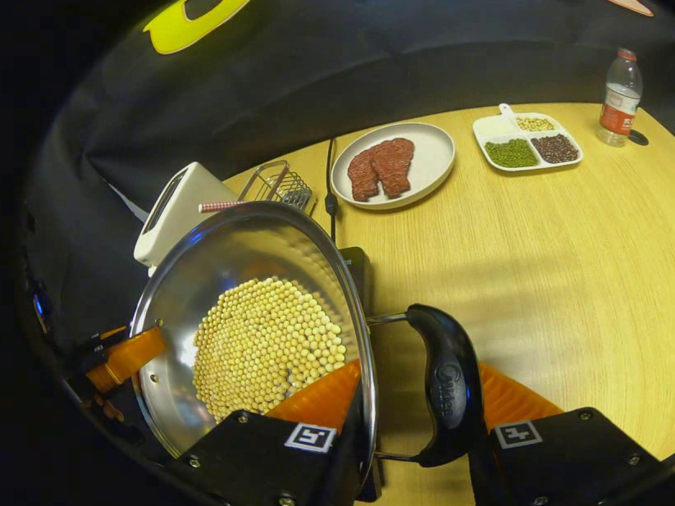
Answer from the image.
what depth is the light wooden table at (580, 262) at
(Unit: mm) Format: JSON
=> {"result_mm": 176}
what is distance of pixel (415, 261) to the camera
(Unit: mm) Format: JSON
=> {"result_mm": 279}
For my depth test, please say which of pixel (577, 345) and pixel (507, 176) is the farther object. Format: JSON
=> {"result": "pixel (507, 176)"}
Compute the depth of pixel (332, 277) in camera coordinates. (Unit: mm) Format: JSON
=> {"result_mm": 178}
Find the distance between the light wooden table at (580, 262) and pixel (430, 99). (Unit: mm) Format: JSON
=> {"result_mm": 407}
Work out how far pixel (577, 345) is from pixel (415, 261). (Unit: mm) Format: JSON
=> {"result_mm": 201}
